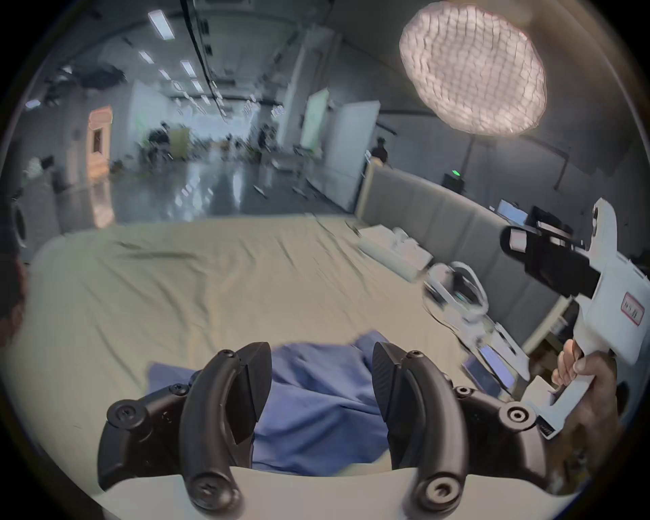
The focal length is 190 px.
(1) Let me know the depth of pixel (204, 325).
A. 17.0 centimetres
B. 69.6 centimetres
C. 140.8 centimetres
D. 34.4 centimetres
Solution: D.
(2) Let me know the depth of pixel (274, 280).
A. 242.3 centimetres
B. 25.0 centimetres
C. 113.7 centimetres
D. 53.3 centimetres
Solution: D.
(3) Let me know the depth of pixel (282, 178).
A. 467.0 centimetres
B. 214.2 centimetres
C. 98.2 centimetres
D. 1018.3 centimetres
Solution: A.
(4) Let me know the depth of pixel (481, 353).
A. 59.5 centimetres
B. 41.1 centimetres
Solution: B.
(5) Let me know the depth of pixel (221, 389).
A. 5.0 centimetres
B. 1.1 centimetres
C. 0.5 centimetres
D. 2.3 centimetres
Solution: A.
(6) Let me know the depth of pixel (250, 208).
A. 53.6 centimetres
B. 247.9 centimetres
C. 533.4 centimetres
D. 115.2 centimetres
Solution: B.
